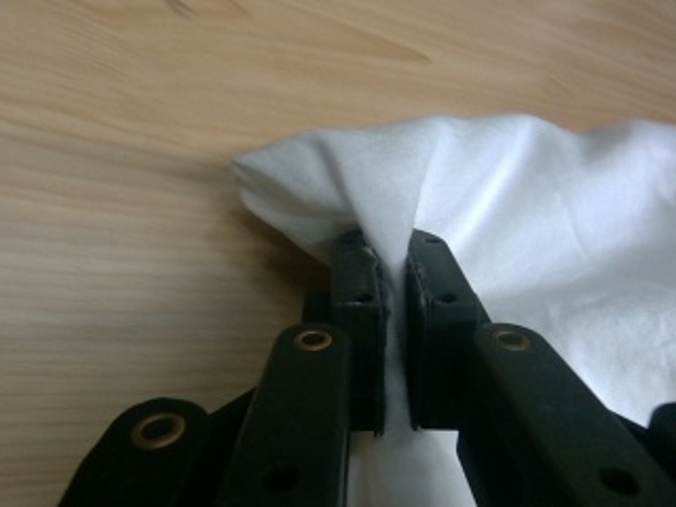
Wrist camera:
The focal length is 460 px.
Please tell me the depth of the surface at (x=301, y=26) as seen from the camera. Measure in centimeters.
Estimated at 15.5 cm.
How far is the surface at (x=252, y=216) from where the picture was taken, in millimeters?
110 mm, roughly.
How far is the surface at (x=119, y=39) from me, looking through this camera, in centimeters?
Maybe 12.3 cm.
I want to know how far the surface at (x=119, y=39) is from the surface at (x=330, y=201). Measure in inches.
Somewhere around 3.1 in.
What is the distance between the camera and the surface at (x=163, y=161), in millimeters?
The camera is 114 mm from the surface at (x=163, y=161).
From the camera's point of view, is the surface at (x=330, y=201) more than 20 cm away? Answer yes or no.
No.
